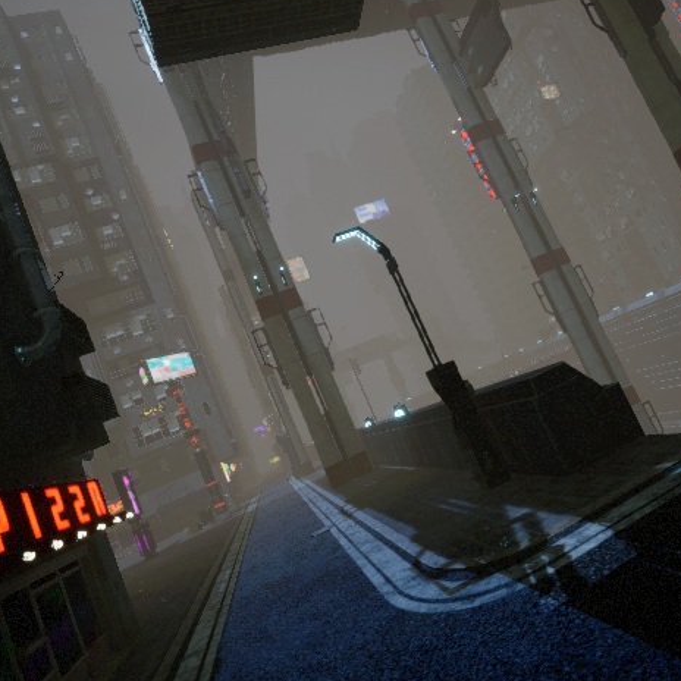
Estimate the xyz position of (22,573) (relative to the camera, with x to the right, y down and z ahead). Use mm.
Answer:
(-4980, 3699, 7685)

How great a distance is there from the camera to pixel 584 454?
8.68 meters

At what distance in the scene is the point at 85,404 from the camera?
25.1 ft

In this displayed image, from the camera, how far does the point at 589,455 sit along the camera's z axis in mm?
8686

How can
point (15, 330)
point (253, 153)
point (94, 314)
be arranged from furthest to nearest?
point (253, 153)
point (94, 314)
point (15, 330)

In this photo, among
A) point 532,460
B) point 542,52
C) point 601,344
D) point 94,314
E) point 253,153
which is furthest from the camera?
point 542,52

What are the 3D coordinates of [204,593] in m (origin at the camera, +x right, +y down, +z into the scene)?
(-3.56, 6.77, 12.58)

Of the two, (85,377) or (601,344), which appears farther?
(601,344)

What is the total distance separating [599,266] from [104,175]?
7194 centimetres

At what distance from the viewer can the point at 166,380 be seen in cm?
3261

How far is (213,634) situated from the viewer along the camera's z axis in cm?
890

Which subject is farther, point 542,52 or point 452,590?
point 542,52

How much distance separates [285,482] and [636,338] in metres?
46.2

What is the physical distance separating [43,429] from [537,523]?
23.7 ft

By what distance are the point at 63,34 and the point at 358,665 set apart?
5986cm

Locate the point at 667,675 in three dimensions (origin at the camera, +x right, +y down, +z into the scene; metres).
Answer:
(2.40, 2.46, 3.20)

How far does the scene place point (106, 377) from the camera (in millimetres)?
40424

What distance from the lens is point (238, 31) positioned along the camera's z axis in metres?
13.3

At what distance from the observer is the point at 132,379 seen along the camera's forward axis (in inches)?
1616

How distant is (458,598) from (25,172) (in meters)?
49.6

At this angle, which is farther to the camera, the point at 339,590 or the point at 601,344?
the point at 601,344

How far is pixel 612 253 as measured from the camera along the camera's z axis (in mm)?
72693

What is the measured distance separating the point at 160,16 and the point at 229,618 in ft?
45.6
